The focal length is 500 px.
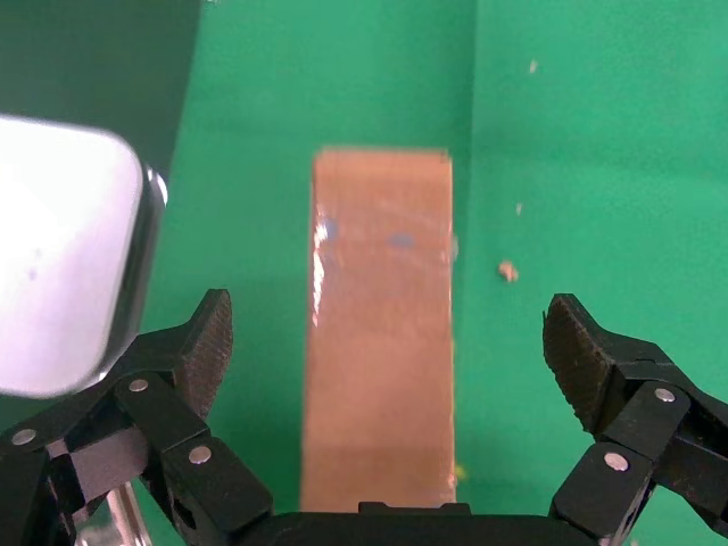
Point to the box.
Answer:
(381, 329)

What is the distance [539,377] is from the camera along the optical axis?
390 mm

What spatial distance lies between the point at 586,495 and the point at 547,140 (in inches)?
15.74

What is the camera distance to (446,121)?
43.4cm

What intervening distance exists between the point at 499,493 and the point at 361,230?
289 mm

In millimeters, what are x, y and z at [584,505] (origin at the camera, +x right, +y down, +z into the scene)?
(34, 35, 75)

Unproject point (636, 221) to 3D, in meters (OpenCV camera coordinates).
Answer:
(0.226, -0.043, 0.411)

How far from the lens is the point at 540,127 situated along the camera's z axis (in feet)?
1.41

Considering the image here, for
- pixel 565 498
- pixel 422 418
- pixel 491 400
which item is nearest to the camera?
pixel 565 498

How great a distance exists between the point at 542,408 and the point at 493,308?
0.09m

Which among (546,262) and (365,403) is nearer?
(365,403)

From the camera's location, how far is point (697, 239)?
40.8cm

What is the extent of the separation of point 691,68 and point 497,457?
379 mm

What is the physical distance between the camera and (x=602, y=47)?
446mm

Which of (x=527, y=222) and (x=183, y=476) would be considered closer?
(x=183, y=476)

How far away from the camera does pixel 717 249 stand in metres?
0.41

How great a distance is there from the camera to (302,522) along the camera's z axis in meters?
0.07

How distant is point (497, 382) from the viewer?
1.279ft
